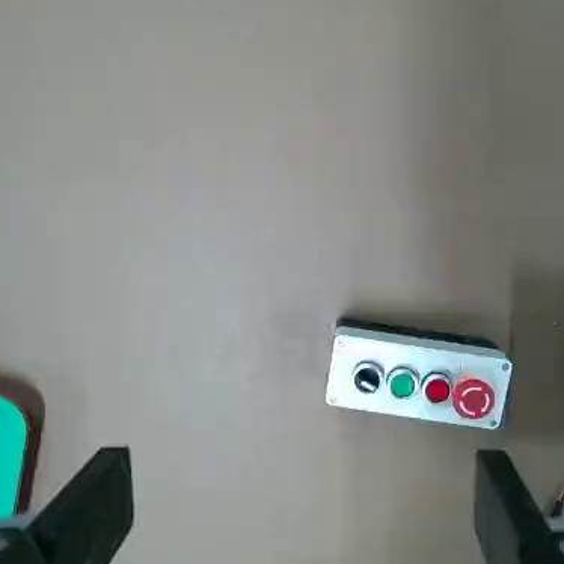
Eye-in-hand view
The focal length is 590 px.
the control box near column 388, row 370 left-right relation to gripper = right
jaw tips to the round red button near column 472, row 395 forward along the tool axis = 0.372 metres
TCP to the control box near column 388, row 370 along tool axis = 0.390 metres
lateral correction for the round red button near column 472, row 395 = right by 0.125 metres
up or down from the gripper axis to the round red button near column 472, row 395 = down
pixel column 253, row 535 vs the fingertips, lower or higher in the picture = lower
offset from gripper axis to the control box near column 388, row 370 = right by 0.048 metres, down by 0.095 metres
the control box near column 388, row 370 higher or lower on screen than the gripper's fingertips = higher
